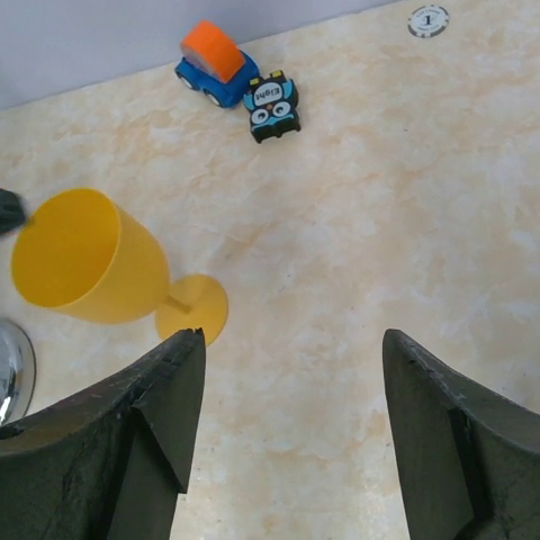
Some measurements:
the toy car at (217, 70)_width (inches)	3.0
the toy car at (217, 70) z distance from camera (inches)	18.8
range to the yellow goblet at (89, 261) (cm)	35.5
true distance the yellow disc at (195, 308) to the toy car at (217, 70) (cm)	23.5
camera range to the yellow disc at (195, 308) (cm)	44.8
